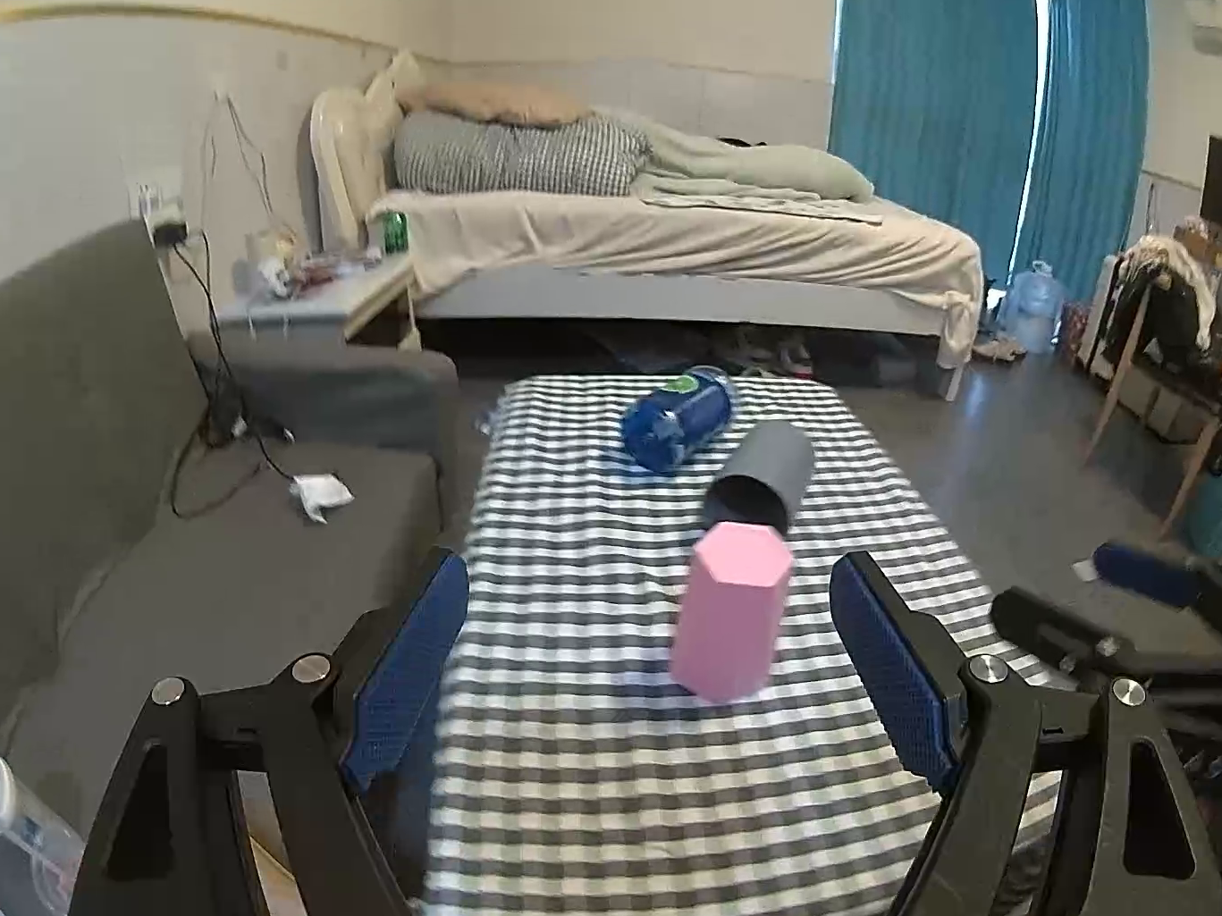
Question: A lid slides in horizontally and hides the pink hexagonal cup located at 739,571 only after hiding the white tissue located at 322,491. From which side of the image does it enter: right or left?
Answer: left

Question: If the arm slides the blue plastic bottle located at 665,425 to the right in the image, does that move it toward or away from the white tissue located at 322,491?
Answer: away from

